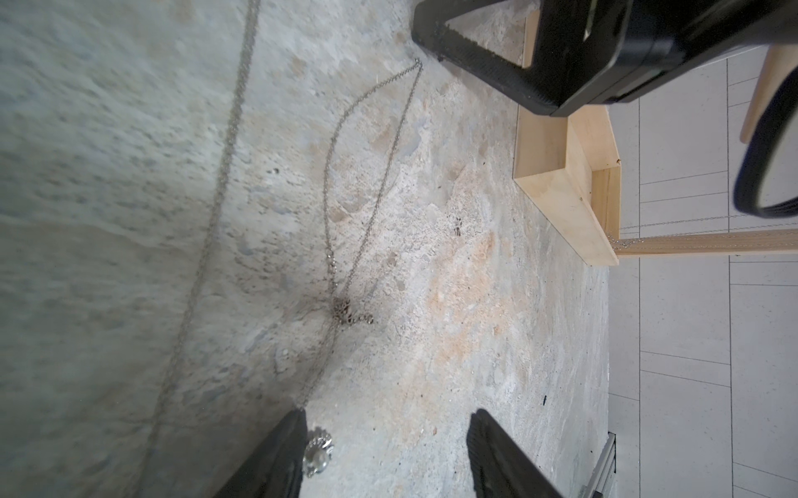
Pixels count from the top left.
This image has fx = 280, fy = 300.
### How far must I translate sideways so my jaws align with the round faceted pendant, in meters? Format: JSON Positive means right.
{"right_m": -0.026}

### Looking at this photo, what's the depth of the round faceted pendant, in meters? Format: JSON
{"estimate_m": 0.103}

